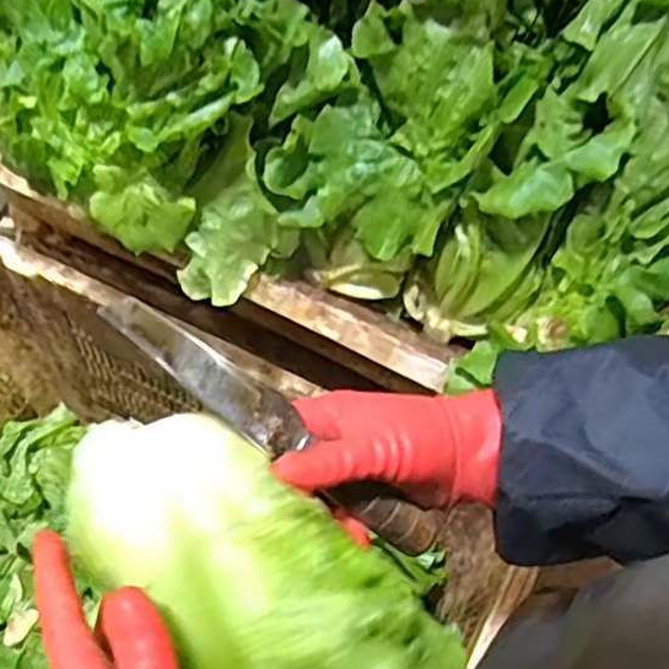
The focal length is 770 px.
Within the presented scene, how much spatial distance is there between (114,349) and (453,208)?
444 mm

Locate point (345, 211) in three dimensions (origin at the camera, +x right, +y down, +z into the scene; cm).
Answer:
(0.4, -8.3, 56.1)

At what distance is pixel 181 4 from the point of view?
0.514 meters

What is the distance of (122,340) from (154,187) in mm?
320

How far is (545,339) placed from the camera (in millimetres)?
584

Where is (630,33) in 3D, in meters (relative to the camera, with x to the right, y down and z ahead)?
(0.189, -0.191, 0.549)

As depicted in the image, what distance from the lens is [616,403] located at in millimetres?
367

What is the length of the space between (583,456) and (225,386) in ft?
0.553

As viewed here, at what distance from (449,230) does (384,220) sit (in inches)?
2.11

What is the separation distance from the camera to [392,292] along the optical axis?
24.46 inches

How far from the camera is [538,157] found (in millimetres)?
552

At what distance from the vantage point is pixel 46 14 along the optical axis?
508 millimetres

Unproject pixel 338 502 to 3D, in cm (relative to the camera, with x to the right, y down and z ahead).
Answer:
(0.0, 8.8, 38.6)

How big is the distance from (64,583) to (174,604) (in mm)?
52

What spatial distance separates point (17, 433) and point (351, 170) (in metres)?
0.673

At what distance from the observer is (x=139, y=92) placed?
0.523 metres

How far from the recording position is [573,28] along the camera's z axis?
56.4cm

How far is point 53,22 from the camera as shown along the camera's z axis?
506 mm
